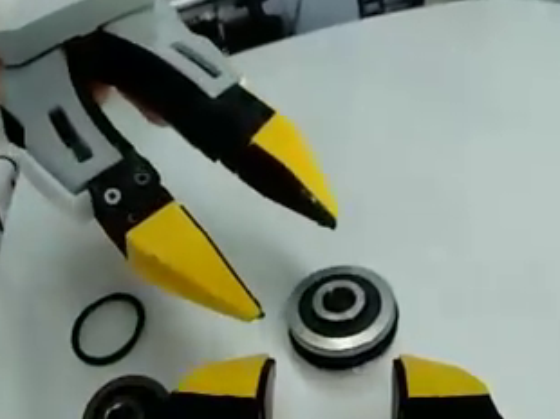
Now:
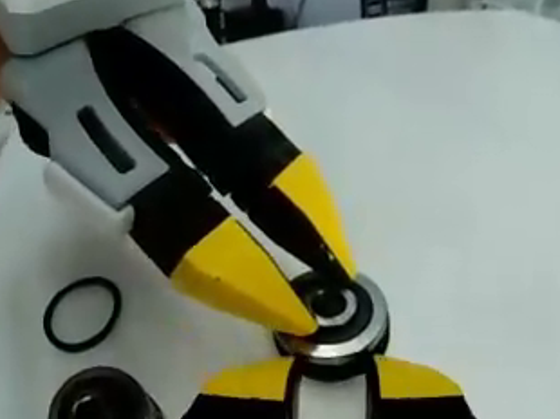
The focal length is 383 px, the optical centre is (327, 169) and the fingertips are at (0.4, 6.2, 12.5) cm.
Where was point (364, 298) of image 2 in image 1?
[372, 293]
